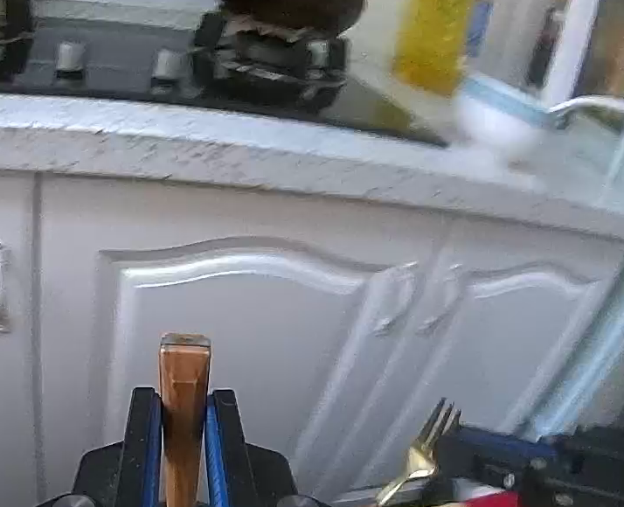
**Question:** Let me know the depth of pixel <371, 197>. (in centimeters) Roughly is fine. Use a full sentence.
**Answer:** From the viewpoint of this photo, pixel <371, 197> is 52cm away.

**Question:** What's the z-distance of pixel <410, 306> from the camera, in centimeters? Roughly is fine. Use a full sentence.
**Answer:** Along the camera's viewing axis, pixel <410, 306> is 67cm out.

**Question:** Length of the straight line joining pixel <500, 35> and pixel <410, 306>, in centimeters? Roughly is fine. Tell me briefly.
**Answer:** Straight-line distance, pixel <500, 35> to pixel <410, 306>: 81cm.

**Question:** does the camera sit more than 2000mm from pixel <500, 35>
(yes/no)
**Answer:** No.

